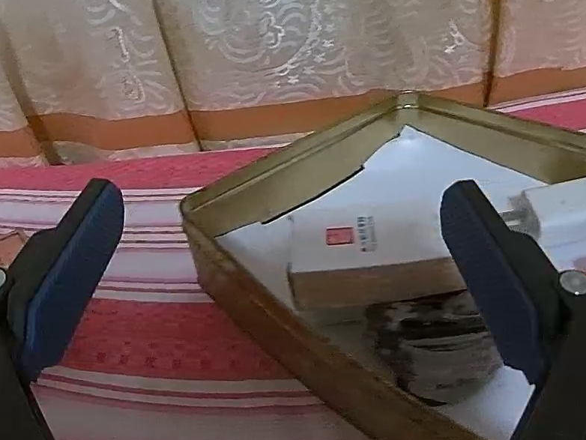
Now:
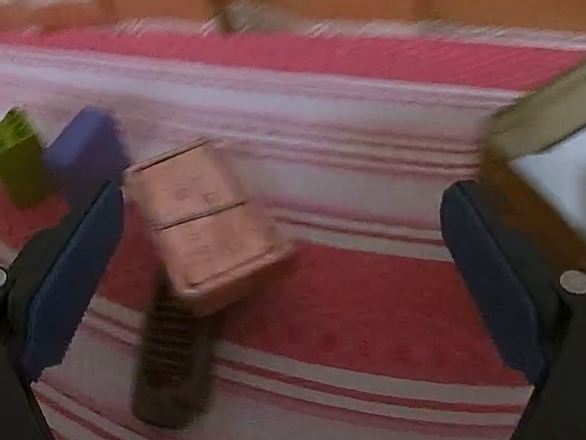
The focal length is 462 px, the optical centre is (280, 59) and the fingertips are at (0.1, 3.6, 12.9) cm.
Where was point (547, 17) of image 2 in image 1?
[300, 120]
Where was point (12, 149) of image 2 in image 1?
out of view
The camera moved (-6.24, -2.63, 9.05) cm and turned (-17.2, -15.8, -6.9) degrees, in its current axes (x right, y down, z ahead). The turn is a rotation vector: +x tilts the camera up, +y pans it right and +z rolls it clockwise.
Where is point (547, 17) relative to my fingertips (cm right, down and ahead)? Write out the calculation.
In image 1: (300, 120)
Lens distortion: too large to triangulate
Depth by eye ≈ 28.1 cm
Right of the camera ≈ 18.5 cm
Down from the camera ≈ -2.9 cm
From the fingertips = (right, down, depth) - fingertips = (18.5, -2.9, 28.1) - (0.1, 3.6, 12.9) = (18.4, -6.5, 15.2) cm
Is that point where the fingertips would close? no
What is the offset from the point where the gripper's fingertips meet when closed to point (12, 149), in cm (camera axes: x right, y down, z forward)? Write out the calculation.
In image 1: out of view, so can't triangulate
Depth by eye ≈ 20.2 cm
Right of the camera ≈ -13.5 cm
Down from the camera ≈ 4.5 cm
From the fingertips = (right, down, depth) - fingertips = (-13.5, 4.5, 20.2) - (0.1, 3.6, 12.9) = (-13.6, 0.9, 7.3) cm
Is that point where the fingertips would close? no
